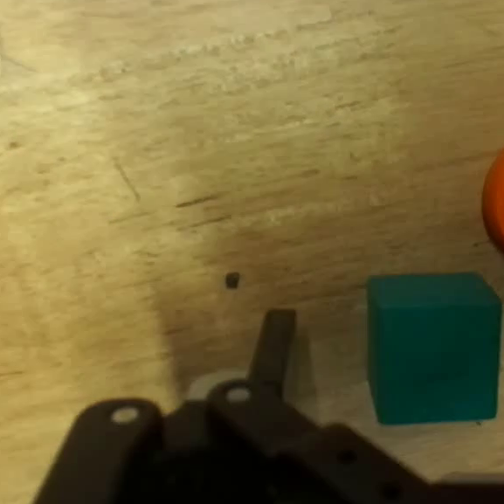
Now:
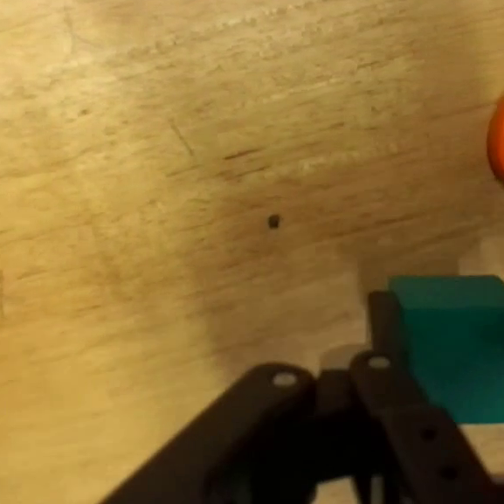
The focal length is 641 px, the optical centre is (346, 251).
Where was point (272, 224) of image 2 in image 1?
[229, 284]
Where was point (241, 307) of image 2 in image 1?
[190, 377]
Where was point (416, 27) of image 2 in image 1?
[404, 65]
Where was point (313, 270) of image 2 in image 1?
hidden
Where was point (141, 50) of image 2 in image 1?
[83, 77]
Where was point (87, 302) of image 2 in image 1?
[8, 366]
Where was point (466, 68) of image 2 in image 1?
[461, 114]
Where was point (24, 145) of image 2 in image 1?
out of view
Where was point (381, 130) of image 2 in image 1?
[360, 180]
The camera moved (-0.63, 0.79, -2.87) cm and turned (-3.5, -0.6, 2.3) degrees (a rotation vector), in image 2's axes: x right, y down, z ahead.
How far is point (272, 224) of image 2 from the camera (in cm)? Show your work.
Same point in image 1: (229, 284)
Lens distortion: small
Corrected for the turn = (229, 284) rotated by (3.5, 0.6, -2.3) degrees = (237, 249)
Disparity in x = 237 − 272 = -35 px
Pixels from centre = 237 − 346 = -109 px
Depth = (focal length × move right − pixels from centre × move ahead) ÷ disparity = (641 × (-0.63) − (-109) × (-2.87)) ÷ (-35) = (-403.83 − 312.83) ÷ (-35) = -716.66 ÷ (-35) = 20.5 cm
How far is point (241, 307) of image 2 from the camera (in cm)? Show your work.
Same point in image 1: (190, 377)
Lens distortion: small
Corrected for the turn = (190, 377) rotated by (3.5, 0.6, -2.3) degrees = (203, 342)
Disparity in x = 203 − 241 = -38 px
Pixels from centre = 203 − 346 = -143 px
Depth = (focal length × move right − pixels from centre × move ahead) ÷ disparity = (641 × (-0.63) − (-143) × (-2.87)) ÷ (-38) = (-403.83 − 410.41) ÷ (-38) = -814.24 ÷ (-38) = 21.4 cm
